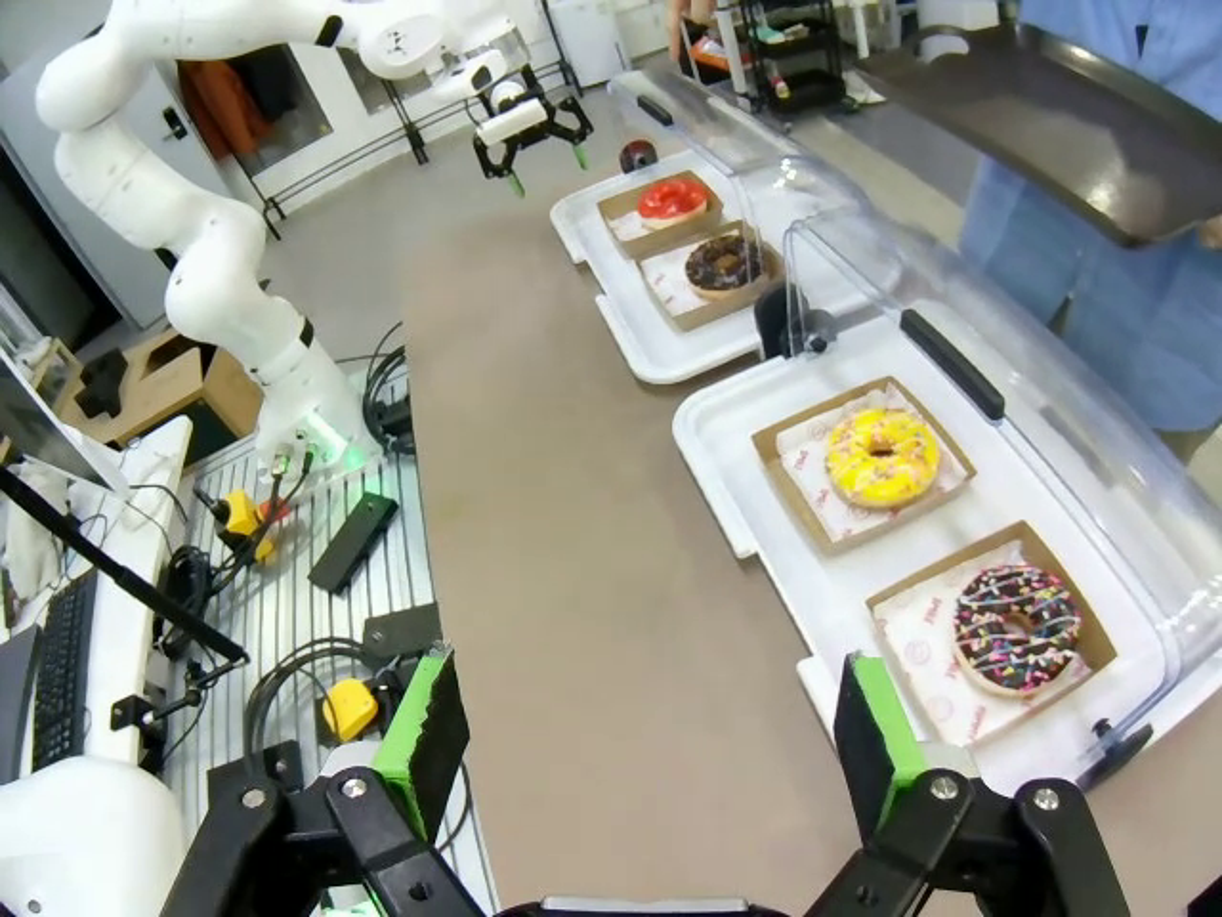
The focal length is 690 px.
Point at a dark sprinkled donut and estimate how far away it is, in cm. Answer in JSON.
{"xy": [728, 262], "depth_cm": 74.3}
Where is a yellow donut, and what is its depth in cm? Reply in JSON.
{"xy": [881, 449], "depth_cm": 53.0}
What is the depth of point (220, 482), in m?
1.061
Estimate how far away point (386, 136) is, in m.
3.761
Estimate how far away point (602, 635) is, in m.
0.538
